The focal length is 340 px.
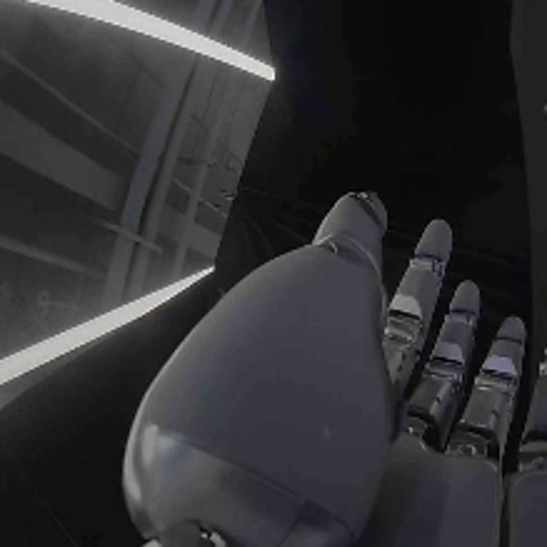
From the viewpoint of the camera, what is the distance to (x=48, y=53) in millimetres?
1611

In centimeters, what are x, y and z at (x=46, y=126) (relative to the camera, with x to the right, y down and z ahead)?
(-140.5, -66.2, 172.7)

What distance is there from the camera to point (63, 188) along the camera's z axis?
1916 millimetres

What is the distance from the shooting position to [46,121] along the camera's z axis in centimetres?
172.1

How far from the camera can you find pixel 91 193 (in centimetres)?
206.8

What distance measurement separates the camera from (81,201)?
2036 mm

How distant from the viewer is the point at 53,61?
1647 mm

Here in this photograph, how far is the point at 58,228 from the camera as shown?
1.967 metres

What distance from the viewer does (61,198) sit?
1931 mm

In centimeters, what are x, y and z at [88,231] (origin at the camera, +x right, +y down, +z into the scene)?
(-126.5, -20.1, 212.0)

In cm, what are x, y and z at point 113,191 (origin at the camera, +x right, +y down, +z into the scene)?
(-112.3, -43.2, 219.0)

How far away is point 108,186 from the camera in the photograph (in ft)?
7.066
